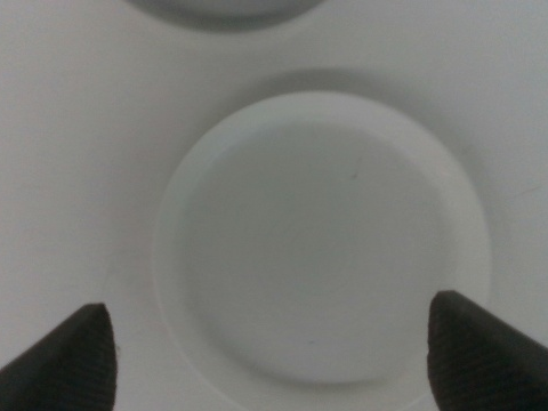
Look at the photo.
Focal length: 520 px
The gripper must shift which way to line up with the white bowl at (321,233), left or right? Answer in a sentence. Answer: Relative to the gripper, the white bowl at (321,233) is on the right.
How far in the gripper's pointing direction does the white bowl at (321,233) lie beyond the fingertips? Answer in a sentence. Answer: Depth-wise, along the approach, the white bowl at (321,233) lies in front of the fingers by 178 millimetres.
